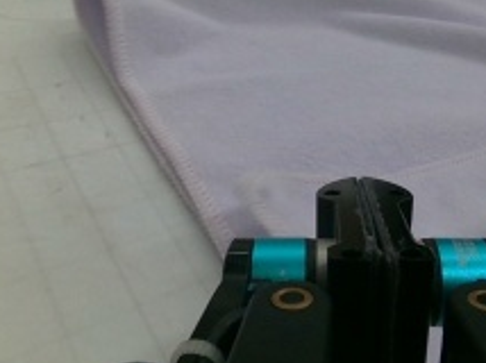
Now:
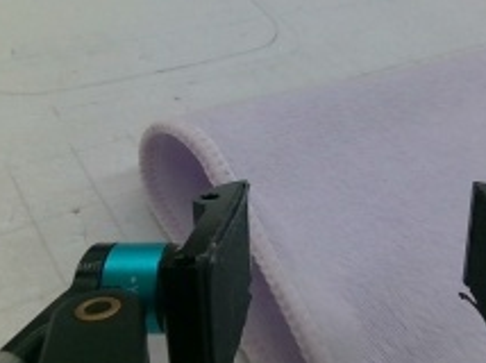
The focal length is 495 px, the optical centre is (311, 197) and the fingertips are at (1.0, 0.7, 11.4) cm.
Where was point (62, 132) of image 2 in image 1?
[54, 42]
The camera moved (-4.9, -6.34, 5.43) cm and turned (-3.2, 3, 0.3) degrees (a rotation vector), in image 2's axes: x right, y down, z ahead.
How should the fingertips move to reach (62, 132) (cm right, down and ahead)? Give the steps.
Match in image 1: (54, 42)
Lens distortion: small
With the camera's turn undone = (54, 42) rotated by (3.2, -3, -0.3) degrees = (14, 7)
Shift in y = 7 - 132 = -125 px
Pixels from centre = 7 - 197 = -190 px
Depth = (focal length * move down - pixels from centre * move ahead) / shift = (495 * (-6.34) - (-190) * 5.43) / (-125) = (-3138.3 - (-1031.7)) / (-125) = -2106.6 / (-125) = 16.9 cm
Right of the camera = (x - centre x) * depth / focal length = (62 - 311) * 16.9 / 495 = -8.5 cm
Down from the camera = (y - centre y) * depth / focal length = (132 - 197) * 16.9 / 495 = -2.2 cm
Offset = (right, down, depth) - fingertips = (-8.5, -2.2, 16.9) - (1.0, 0.7, 11.4) = (-9.5, -2.9, 5.5) cm
Between the fingers? no
